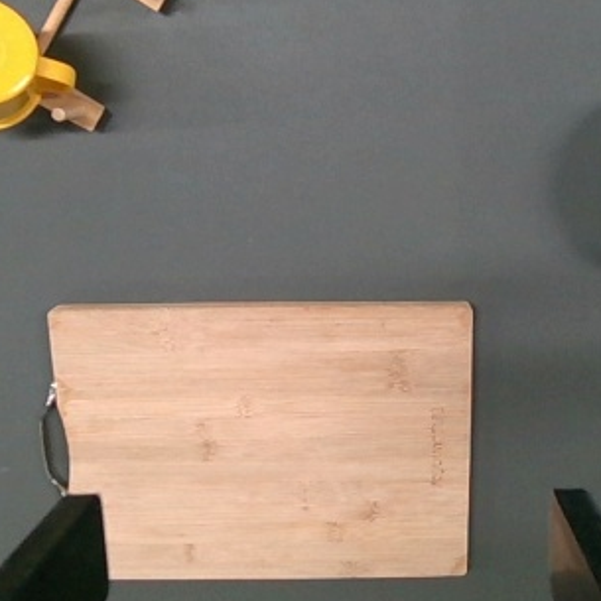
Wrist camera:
**Question:** Across, is the wooden cutting board near 251,440 bigger than 10 cm? Return a boolean.
**Answer:** True

**Question:** how far away is the wooden cutting board near 251,440 from the camera in this shot
Use centimetres. Roughly is fine.
**Answer:** 62

